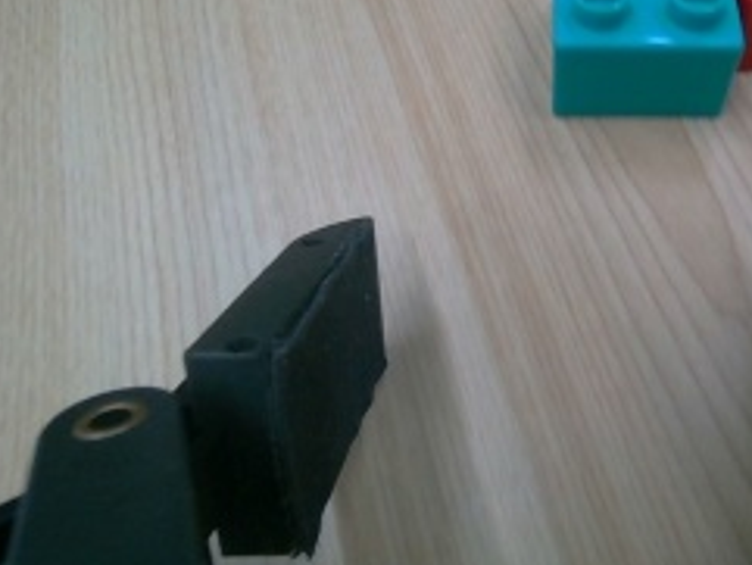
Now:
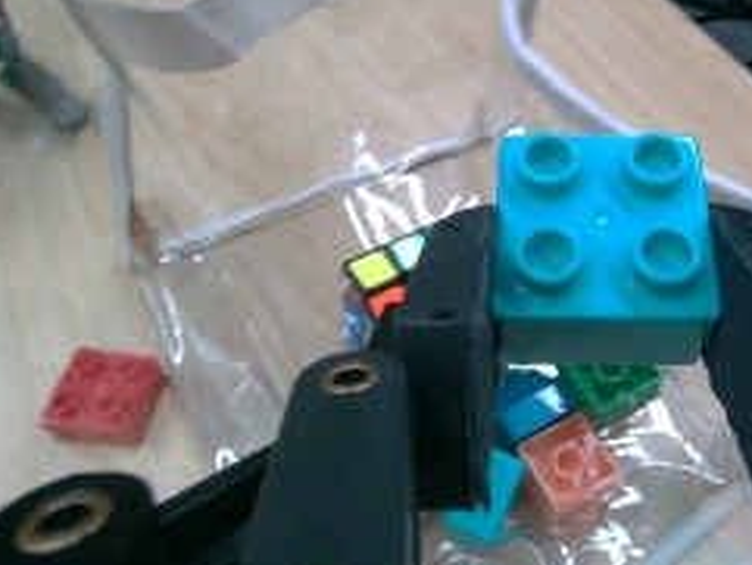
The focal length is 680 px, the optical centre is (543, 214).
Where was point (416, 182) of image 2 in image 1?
out of view
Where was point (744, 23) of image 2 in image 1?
out of view
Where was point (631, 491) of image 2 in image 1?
out of view
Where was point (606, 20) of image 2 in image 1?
out of view
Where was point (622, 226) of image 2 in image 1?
moved
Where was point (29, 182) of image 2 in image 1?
out of view
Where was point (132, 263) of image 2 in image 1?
out of view
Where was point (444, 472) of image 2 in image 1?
on the gripper
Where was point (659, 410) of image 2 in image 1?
out of view
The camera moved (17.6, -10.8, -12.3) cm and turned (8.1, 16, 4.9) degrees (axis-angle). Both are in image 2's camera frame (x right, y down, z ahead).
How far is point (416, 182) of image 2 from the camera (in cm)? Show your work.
In image 1: out of view, so can't triangulate
Depth by eye: about 37.8 cm
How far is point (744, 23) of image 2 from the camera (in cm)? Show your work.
In image 1: out of view, so can't triangulate
Depth by eye: about 170.8 cm
